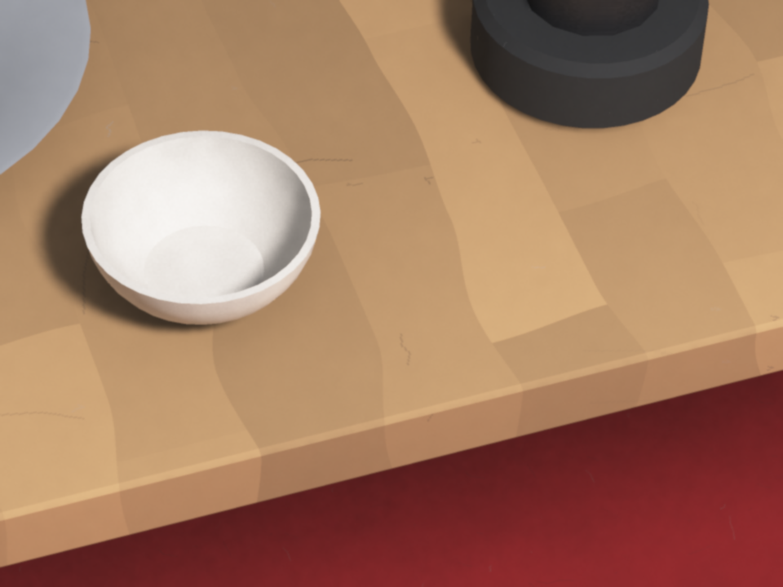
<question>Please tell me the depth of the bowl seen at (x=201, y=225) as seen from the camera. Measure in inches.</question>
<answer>39.2 in</answer>
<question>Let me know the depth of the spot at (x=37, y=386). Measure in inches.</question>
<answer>37.3 in</answer>
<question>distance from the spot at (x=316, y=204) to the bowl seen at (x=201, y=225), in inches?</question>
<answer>2.2 in</answer>
